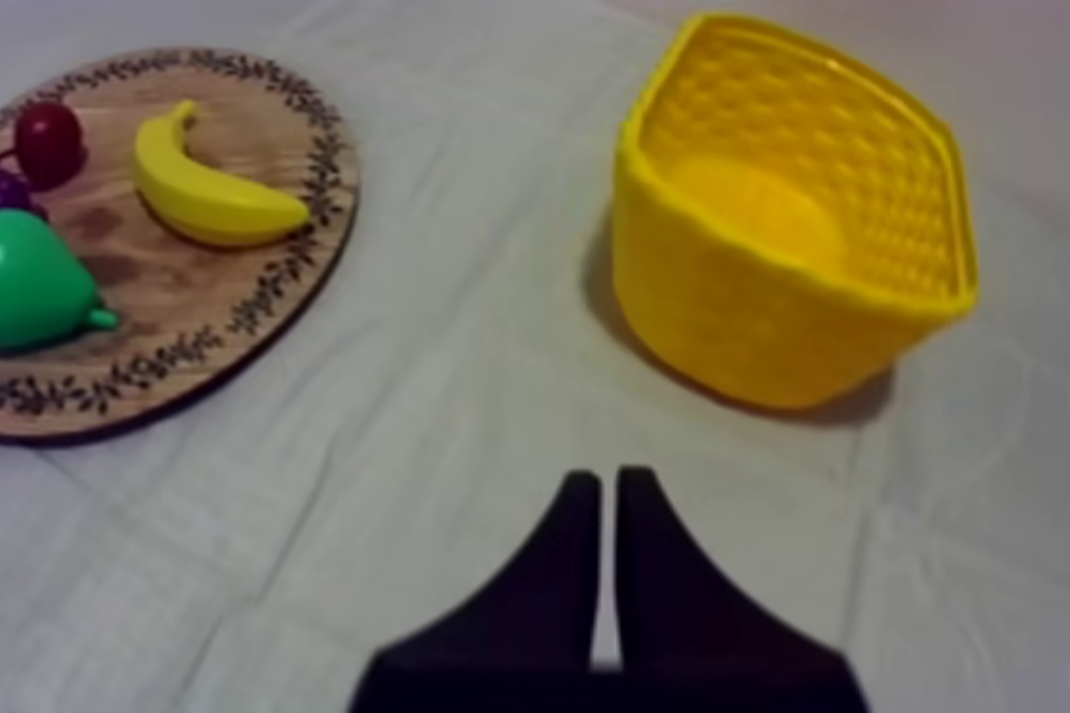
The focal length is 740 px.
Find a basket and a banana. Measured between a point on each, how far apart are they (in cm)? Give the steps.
Basket: at (776, 323), depth: about 31.1 cm
Banana: at (207, 188), depth: about 31.2 cm
Difference across the image: about 28.0 cm
Depth difference = 31.2 - 31.1 = 0.1 cm
Total distance = sqrt(difference across the image^2 + depth difference^2) = sqrt(28.0^2 + 0.1^2) = 28.0 cm
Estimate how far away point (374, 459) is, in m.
0.300
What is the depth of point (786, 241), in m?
0.452
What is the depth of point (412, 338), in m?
0.340
